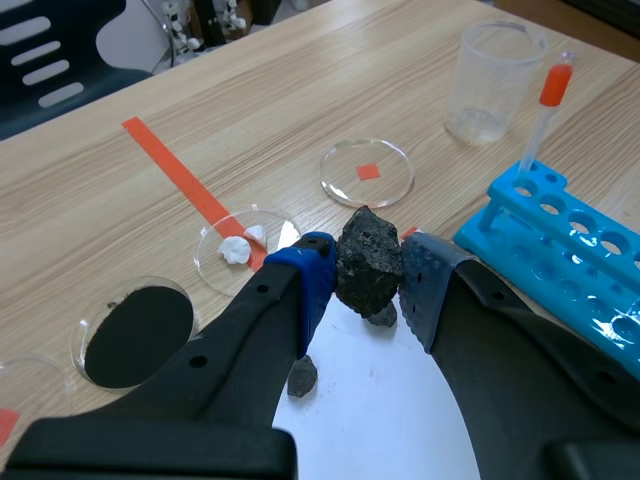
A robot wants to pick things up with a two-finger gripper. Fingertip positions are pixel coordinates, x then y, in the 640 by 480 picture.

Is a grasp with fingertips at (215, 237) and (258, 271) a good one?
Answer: Yes

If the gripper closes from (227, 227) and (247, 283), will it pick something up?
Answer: Yes

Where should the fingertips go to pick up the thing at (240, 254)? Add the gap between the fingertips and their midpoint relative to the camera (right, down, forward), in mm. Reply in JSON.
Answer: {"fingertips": [[212, 238], [261, 269]], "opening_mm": 55, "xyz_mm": [-73, 5, 331]}

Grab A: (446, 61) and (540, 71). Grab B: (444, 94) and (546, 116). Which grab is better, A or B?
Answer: A

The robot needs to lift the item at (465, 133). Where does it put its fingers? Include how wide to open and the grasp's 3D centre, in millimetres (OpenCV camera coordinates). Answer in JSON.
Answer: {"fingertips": [[448, 57], [542, 78]], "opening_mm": 90, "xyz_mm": [166, -174, 378]}

